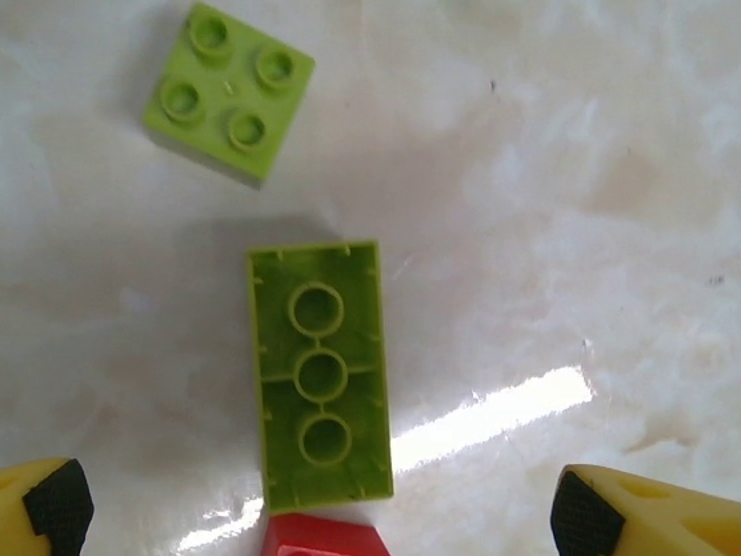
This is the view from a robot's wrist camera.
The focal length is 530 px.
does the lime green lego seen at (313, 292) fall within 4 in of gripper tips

Yes

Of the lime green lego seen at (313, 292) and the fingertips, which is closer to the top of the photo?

The lime green lego seen at (313, 292)

